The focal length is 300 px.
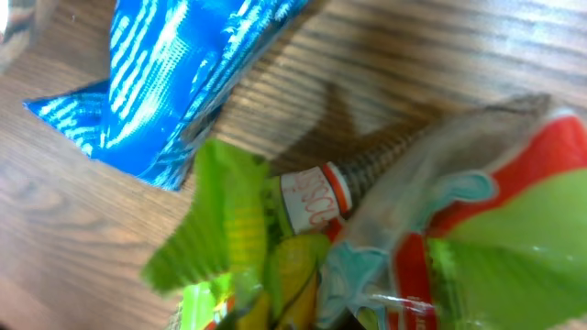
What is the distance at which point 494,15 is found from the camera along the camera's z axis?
78 millimetres

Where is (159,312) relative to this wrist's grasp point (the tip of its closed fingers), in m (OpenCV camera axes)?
(-0.081, 0.057, 0.087)

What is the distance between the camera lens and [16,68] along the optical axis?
0.16 metres

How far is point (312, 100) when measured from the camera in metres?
0.10

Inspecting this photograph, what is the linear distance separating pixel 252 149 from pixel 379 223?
0.208 ft

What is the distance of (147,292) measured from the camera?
0.18 meters

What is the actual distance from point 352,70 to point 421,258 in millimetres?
61

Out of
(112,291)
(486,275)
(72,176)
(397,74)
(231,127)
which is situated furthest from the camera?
(112,291)

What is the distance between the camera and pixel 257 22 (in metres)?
0.07

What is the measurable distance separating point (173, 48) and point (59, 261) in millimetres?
215

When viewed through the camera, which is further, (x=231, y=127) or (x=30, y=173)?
(x=30, y=173)

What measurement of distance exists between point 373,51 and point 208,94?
0.05 metres

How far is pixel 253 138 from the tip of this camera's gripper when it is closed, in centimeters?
5.2

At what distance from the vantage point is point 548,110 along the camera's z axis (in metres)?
0.08

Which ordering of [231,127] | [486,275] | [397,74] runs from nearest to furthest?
[486,275] < [397,74] < [231,127]

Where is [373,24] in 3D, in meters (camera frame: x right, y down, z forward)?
(0.025, -0.042, 0.090)

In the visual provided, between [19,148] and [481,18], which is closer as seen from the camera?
[481,18]

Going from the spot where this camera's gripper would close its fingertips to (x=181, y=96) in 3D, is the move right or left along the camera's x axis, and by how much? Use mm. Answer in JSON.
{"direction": "left", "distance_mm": 30}

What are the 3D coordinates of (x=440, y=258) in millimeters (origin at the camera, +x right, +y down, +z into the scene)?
(32, 21, 64)

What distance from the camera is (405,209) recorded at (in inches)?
2.85

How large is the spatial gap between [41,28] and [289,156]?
0.14 meters

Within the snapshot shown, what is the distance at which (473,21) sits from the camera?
80mm

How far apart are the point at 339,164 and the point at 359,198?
0.01 meters

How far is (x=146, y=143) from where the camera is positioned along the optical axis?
9.3 cm

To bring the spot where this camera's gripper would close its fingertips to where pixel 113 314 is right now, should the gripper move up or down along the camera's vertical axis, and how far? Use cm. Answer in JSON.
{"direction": "down", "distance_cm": 7.0}

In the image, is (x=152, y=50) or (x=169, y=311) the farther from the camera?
(x=169, y=311)

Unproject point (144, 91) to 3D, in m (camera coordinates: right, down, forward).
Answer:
(-0.040, -0.020, 0.081)
